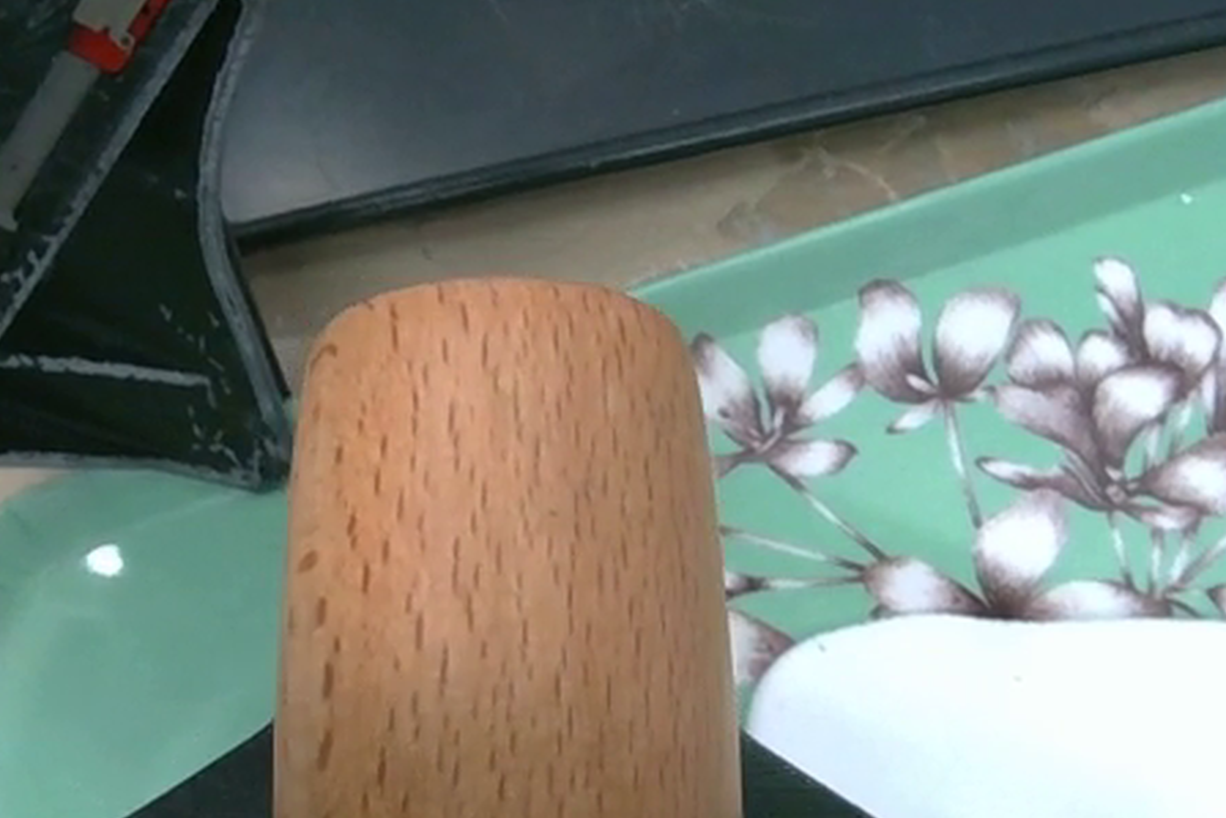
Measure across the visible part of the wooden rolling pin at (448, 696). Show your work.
Physical span ~ 3.3 cm
Edge pixels: (280, 696), (732, 696)
Span in pixels = 732 - 280 = 452 px
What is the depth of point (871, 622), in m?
0.24
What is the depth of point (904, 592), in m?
0.24
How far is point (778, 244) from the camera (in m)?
0.25
